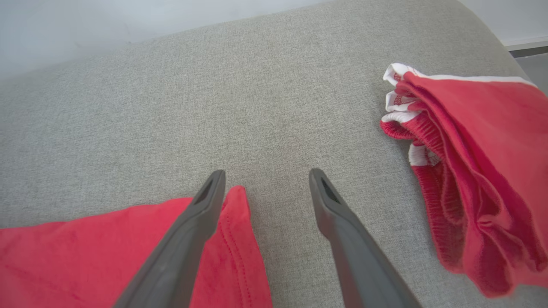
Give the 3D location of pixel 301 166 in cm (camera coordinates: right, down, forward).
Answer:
(2.1, -0.3, 16.5)

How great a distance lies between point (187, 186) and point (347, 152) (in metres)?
0.129

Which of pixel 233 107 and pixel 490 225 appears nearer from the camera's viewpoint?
pixel 490 225

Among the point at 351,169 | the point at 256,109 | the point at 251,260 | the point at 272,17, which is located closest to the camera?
the point at 251,260

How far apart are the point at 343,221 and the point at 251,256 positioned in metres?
0.082

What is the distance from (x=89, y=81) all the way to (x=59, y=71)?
0.064 metres

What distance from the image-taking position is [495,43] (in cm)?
21.4

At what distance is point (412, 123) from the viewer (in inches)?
5.37

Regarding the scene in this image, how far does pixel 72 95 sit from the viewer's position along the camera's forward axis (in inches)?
8.69

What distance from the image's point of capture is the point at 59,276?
145 mm

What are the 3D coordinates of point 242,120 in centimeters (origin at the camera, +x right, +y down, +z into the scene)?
(-2.7, -4.3, 18.4)

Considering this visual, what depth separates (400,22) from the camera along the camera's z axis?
225 mm

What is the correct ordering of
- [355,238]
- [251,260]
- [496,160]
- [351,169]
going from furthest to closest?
1. [351,169]
2. [251,260]
3. [496,160]
4. [355,238]

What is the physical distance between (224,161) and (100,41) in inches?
16.27

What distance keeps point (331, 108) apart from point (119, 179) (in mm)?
189

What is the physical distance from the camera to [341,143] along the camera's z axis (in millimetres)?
169

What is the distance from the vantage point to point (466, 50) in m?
0.206

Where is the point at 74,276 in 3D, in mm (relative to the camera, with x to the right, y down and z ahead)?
(-145, 77, 144)

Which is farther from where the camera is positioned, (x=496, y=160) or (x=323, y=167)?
(x=323, y=167)

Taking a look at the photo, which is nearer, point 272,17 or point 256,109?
point 256,109

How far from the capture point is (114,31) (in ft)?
1.184

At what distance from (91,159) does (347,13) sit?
11.93 inches

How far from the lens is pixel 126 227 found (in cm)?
15.3
